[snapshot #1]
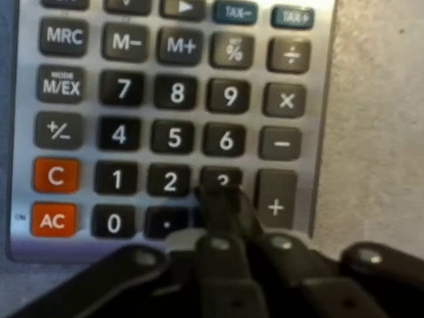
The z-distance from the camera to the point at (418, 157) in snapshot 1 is 21.4 cm.
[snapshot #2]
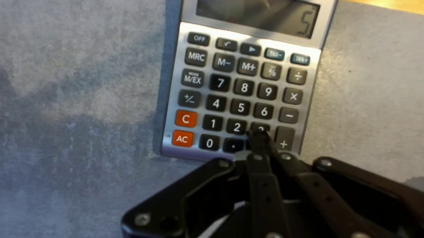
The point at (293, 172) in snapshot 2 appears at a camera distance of 11.0 cm.
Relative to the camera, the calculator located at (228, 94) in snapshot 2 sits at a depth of 17.0 cm.
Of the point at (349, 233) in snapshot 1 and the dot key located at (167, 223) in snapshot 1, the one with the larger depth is the point at (349, 233) in snapshot 1.
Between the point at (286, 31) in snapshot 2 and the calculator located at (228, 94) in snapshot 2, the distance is 5.9 cm.
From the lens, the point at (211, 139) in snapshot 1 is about 17.4 cm away.
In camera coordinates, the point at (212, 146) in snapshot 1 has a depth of 17.5 cm.
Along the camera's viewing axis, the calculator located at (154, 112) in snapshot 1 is 16.9 cm out.
